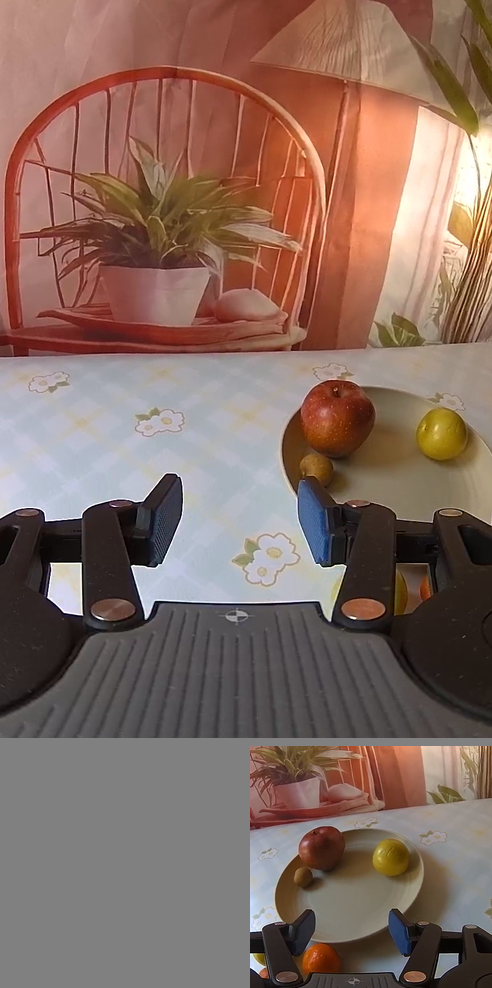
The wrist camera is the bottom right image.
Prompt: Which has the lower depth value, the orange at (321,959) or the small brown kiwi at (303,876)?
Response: the orange

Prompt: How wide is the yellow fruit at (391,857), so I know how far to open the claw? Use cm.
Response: 4.7cm

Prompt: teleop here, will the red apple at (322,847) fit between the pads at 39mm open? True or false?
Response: false

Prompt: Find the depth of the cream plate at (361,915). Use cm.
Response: 25.1cm

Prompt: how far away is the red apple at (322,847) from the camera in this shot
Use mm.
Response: 291mm

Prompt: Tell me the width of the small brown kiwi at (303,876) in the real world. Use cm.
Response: 2.7cm

